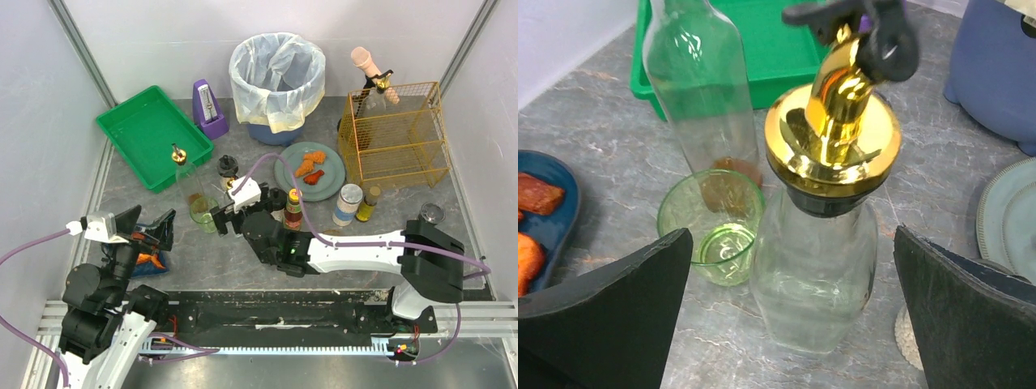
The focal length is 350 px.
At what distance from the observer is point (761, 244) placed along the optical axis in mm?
150

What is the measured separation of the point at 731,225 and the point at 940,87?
1.095 feet

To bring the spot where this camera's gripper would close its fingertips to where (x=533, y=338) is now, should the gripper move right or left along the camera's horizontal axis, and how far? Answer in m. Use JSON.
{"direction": "left", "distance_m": 0.049}

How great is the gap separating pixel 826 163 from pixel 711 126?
0.185m

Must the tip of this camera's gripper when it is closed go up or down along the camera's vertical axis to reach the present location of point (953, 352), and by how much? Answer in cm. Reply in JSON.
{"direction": "down", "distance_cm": 2.5}

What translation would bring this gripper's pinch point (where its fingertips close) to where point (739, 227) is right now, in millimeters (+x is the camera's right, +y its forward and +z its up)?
(-43, 202, -15)

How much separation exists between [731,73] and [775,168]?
161 millimetres

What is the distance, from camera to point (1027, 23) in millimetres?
287

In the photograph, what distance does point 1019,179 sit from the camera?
0.358 metres

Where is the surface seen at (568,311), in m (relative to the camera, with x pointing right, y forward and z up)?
(-0.042, 0.072, -0.023)

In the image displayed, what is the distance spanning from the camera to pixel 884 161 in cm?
8.5

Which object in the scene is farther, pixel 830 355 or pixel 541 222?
pixel 541 222

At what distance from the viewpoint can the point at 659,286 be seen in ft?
0.381

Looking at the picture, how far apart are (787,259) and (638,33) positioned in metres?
0.412

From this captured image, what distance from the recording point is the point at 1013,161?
39.2 centimetres

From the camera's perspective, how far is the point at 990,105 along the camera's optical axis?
0.369 m

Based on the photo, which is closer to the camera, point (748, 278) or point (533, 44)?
point (748, 278)

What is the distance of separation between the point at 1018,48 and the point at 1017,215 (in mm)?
162

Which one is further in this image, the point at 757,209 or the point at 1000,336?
the point at 757,209

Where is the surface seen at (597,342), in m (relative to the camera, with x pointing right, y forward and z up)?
(-0.041, 0.081, -0.034)

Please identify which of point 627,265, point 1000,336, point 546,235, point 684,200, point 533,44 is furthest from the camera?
point 533,44

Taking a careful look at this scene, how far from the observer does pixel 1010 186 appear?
354 millimetres

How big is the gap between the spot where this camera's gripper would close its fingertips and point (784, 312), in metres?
0.039

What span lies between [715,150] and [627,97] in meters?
0.257

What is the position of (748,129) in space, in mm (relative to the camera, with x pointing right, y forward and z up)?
(-23, 289, 54)

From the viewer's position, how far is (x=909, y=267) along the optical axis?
127 mm

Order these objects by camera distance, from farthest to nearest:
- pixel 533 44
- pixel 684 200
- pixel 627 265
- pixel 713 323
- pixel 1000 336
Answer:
1. pixel 533 44
2. pixel 713 323
3. pixel 684 200
4. pixel 627 265
5. pixel 1000 336
